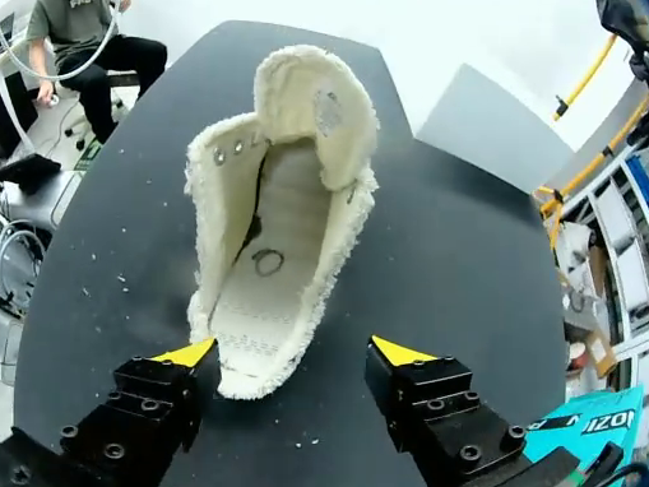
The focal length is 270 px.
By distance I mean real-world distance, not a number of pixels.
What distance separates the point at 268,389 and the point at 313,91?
17.1 centimetres

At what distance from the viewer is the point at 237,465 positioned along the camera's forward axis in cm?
13.2

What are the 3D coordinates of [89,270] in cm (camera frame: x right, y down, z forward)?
(-18.9, 2.2, 15.7)

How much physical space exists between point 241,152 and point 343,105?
0.070m

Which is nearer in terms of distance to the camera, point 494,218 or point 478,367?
point 478,367

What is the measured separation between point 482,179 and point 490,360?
27.1cm

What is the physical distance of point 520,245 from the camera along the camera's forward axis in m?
0.326

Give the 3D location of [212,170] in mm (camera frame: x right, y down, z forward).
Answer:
(-61, -41, 135)

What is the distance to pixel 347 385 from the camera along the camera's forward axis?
0.181m

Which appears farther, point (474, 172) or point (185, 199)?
point (474, 172)

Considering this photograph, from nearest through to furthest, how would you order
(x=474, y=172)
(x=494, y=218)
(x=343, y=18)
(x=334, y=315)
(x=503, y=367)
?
(x=334, y=315) < (x=503, y=367) < (x=494, y=218) < (x=474, y=172) < (x=343, y=18)

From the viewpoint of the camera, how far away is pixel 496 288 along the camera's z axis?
0.270m

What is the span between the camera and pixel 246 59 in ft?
1.155

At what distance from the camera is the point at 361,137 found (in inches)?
5.16

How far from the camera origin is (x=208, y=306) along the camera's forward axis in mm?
154

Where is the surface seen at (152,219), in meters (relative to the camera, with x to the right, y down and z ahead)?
(-0.144, -0.021, 0.194)

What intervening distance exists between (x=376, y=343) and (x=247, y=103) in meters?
0.306

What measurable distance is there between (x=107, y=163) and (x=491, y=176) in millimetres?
535

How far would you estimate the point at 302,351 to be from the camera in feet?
0.459

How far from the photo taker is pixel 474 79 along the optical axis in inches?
9.76

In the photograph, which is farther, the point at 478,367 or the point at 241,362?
the point at 478,367

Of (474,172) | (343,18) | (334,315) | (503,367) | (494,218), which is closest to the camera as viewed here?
(334,315)

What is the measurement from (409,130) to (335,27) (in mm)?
1130
